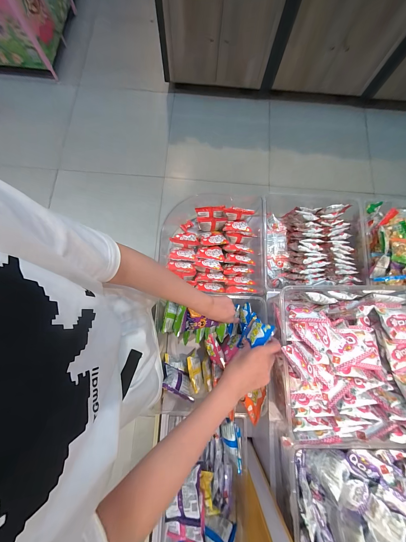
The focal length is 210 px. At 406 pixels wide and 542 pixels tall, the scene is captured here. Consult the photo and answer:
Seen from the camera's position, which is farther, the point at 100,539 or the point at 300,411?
the point at 300,411

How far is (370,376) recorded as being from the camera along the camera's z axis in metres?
0.45

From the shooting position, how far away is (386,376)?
1.462ft

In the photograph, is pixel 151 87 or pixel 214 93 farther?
pixel 151 87

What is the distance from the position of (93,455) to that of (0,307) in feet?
0.59

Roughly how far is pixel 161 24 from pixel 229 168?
1.14 metres

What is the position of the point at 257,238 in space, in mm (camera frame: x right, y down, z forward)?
(183, -110, 715)

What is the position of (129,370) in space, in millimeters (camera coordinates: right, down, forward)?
(-129, 173, 368)

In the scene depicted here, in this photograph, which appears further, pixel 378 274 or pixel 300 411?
pixel 378 274

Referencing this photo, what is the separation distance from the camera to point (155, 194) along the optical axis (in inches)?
70.65

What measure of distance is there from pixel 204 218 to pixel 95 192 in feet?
5.09

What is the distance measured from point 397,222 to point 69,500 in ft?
2.94

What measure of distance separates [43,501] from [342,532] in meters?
0.55

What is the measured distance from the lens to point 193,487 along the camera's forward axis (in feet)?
1.60

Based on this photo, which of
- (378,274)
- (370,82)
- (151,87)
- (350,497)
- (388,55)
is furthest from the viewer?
(151,87)

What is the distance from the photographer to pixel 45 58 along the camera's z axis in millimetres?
1750

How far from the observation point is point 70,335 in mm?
214

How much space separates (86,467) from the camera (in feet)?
0.68

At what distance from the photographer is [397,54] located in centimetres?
146.9

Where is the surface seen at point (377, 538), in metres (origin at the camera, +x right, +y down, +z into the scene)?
(0.319, 0.488, 0.399)

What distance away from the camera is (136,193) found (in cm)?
179.7

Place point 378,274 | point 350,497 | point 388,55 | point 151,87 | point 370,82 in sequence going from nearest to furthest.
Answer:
point 350,497
point 378,274
point 388,55
point 370,82
point 151,87

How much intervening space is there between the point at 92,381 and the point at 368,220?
32.21 inches
